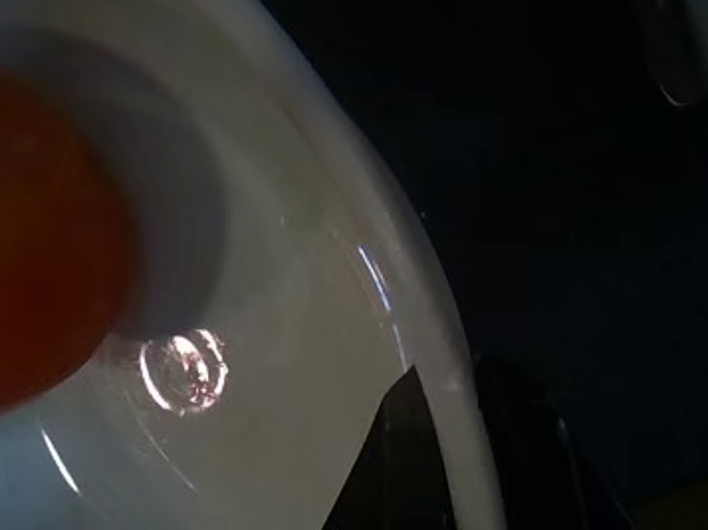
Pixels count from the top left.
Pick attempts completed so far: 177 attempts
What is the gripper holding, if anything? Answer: The gripper doesn't appear to be holding anything in view.
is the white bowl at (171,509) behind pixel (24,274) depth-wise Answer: Yes.
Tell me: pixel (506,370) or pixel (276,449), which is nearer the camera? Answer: Pixel (506,370).
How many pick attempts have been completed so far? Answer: 177 attempts
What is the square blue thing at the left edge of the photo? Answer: The thing at the left edge is actually round and orange-red, not square and blue.
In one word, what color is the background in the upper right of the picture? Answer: Black
